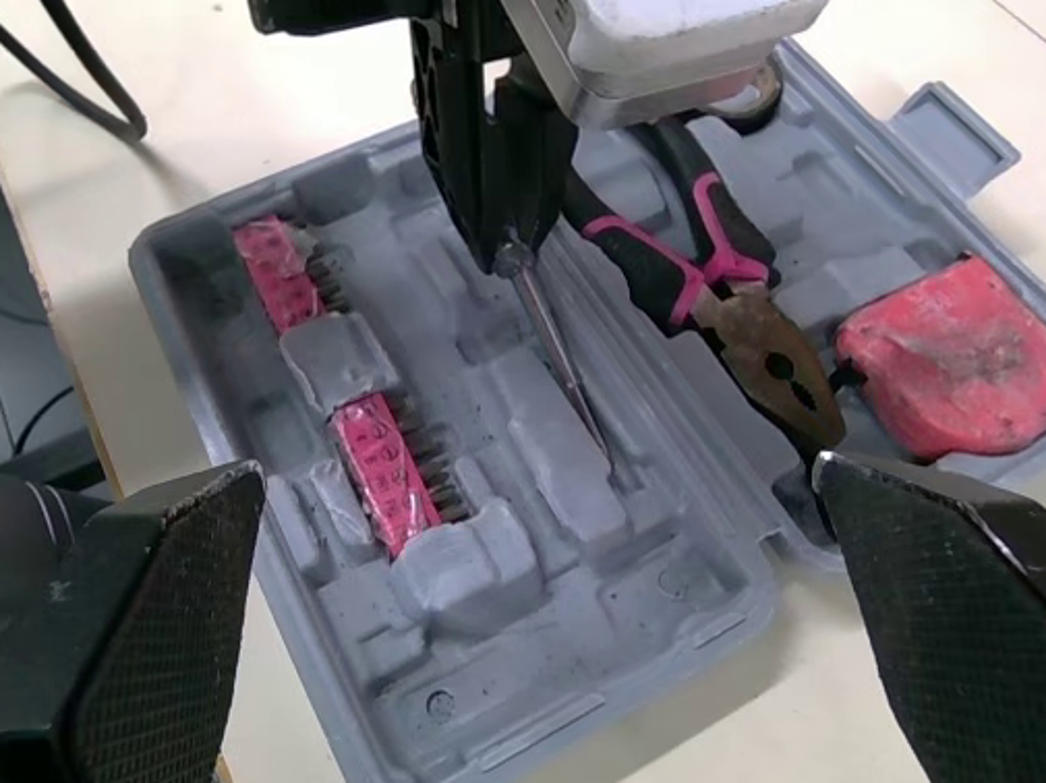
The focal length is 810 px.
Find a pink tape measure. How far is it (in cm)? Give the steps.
Location: (947, 344)
Edge pixels: (905, 287), (1018, 451)
Apparent size = sqrt((1018 - 905)^2 + (451 - 287)^2) = 199 px
Physical size: about 5.8 cm
Depth = focal length * physical size / apparent size = 810 * 5.8 / 199 = 23.6 cm
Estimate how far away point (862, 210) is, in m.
0.272
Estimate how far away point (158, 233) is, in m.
0.264
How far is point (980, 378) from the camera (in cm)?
22.9
